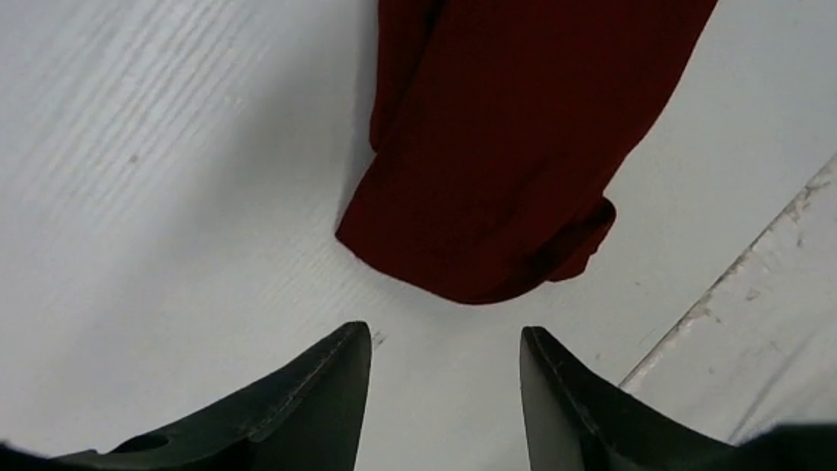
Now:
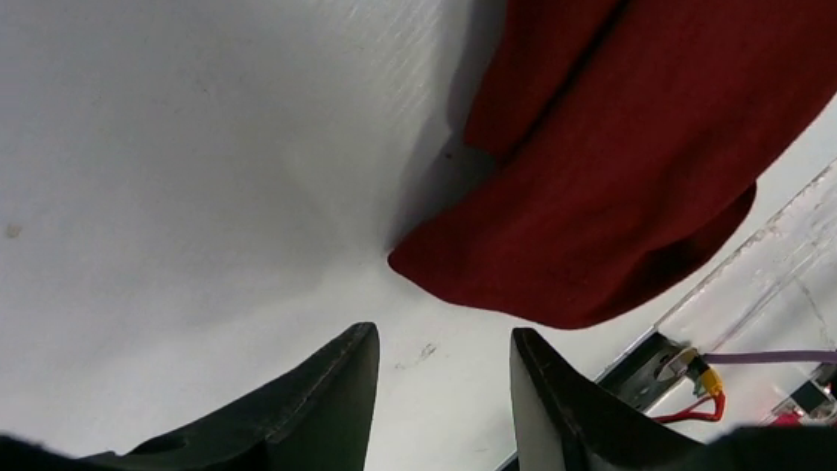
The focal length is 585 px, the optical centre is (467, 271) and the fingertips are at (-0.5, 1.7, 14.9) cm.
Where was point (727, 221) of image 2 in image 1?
[586, 233]
